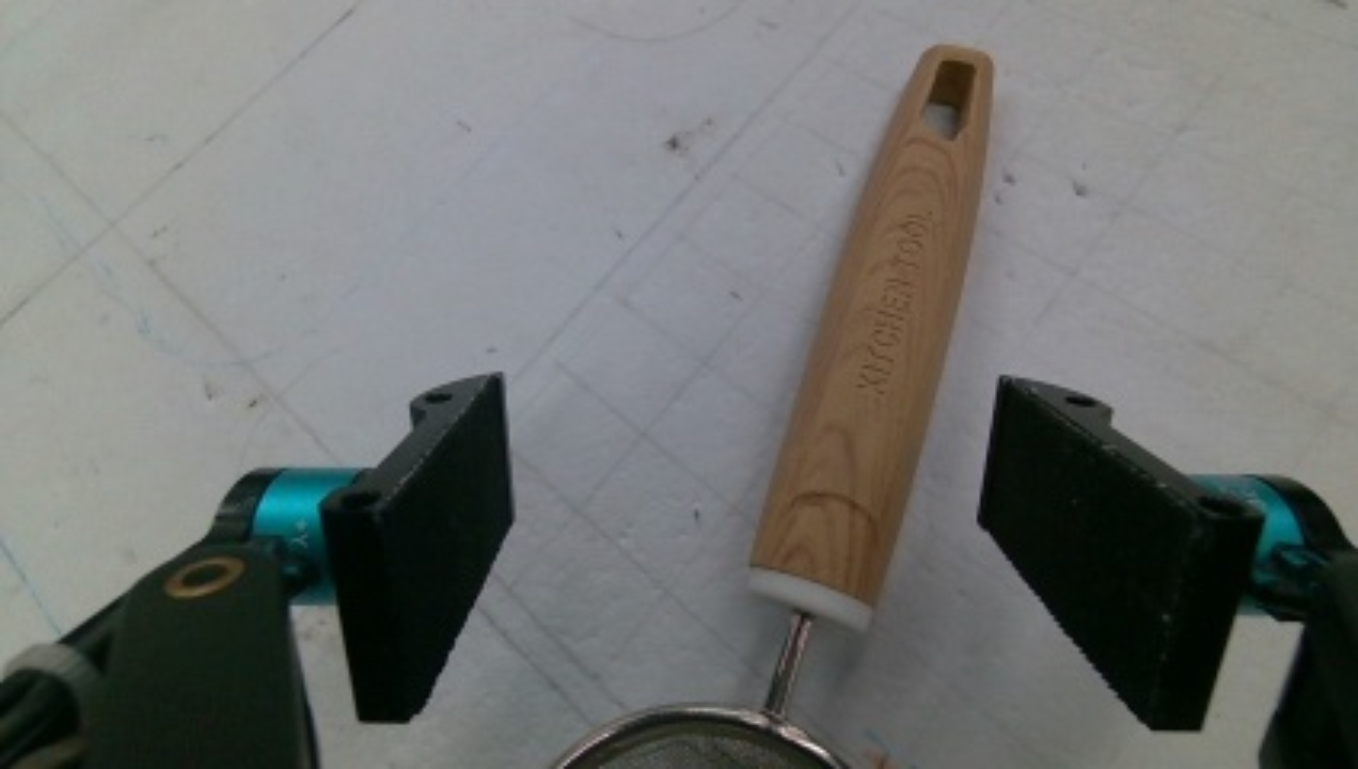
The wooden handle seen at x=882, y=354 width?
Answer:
I'd estimate 22 mm.
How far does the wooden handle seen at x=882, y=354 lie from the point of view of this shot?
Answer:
About 118 mm.
